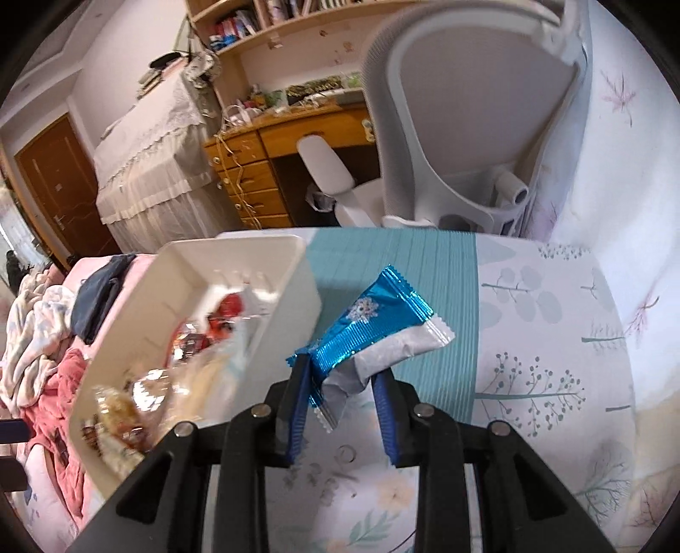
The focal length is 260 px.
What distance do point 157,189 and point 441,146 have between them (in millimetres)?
1518

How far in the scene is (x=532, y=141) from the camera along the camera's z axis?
15.13 inches

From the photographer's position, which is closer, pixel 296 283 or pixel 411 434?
pixel 411 434

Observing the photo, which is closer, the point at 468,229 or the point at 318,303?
the point at 318,303

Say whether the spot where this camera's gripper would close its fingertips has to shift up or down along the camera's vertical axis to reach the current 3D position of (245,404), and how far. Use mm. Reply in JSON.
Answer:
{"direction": "down", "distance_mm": 40}

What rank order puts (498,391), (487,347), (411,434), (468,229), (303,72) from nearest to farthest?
(411,434)
(498,391)
(487,347)
(468,229)
(303,72)

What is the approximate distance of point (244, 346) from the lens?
0.171 metres

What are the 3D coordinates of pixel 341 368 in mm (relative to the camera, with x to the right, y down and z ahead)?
(0, 32, 105)

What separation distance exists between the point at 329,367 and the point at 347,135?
97.9cm

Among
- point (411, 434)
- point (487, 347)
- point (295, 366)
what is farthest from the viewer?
point (487, 347)

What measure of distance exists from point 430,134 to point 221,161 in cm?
110.8

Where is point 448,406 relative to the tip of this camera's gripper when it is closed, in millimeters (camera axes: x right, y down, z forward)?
(91, 63, 67)

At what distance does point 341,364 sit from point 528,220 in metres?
0.641

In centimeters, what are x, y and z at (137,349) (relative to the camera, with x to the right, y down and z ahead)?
(-27.8, 7.7, 26.8)

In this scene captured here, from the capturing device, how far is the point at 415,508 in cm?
14.7

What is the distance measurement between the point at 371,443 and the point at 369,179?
56.29 inches

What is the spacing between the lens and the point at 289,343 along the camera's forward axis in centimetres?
21.5

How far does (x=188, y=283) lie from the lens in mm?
351

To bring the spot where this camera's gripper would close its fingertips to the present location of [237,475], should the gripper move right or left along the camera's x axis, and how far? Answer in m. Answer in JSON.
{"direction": "left", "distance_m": 0.027}

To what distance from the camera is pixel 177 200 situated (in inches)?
46.75

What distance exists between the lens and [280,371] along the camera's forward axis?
204 millimetres

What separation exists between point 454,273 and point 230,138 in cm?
113.5

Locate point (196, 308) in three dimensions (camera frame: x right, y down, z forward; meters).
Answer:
(-0.212, 0.024, 0.339)

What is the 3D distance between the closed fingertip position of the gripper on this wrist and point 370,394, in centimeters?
10.9

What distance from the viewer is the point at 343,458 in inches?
7.36

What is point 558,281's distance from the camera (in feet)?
0.788

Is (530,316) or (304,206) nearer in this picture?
(530,316)
